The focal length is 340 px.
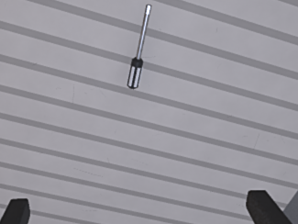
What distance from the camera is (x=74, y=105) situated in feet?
1.476

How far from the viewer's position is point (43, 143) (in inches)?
18.65

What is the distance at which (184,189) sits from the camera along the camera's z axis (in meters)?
0.542

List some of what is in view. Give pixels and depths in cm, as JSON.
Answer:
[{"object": "screwdriver", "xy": [137, 60], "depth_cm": 41.6}]

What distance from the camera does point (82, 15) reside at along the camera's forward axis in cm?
39.5

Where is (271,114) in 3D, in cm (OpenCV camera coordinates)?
(17.0, 0.3, 49.1)

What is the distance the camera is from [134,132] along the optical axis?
1.579ft

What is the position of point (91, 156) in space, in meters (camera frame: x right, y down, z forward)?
(-0.087, 0.066, 0.493)

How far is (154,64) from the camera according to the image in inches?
17.14

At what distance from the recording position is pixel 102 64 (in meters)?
0.427

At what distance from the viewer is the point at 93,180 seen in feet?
1.689
